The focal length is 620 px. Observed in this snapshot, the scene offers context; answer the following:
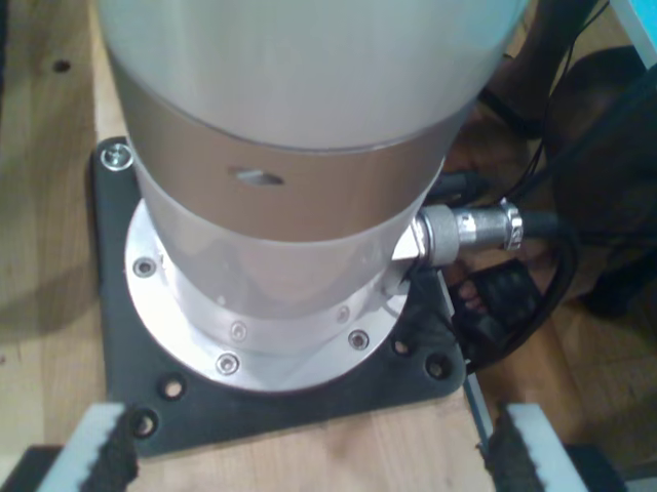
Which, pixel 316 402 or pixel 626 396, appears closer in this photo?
pixel 316 402

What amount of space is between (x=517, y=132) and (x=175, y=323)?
3.672 feet

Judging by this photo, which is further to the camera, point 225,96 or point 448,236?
point 448,236

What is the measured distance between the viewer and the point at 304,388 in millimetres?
245

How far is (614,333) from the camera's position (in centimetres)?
105.1

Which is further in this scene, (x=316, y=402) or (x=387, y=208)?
(x=316, y=402)

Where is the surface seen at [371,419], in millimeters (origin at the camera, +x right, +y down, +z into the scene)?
(17, 69, 258)

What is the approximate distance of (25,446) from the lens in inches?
9.33

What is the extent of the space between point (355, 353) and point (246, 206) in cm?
12.4

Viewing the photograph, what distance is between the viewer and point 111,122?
30.1 centimetres

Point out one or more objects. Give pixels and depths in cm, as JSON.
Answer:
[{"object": "black mounting plate", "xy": [266, 410], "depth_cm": 24.9}]

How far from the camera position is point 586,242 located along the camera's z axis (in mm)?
962

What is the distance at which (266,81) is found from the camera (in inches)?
4.26

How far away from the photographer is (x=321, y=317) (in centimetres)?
23.8

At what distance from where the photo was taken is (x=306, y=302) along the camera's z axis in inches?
8.14

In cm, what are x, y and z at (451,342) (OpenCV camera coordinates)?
(5.2, 4.0, 27.0)

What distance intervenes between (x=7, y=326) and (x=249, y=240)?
0.490 feet

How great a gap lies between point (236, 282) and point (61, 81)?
0.182 meters
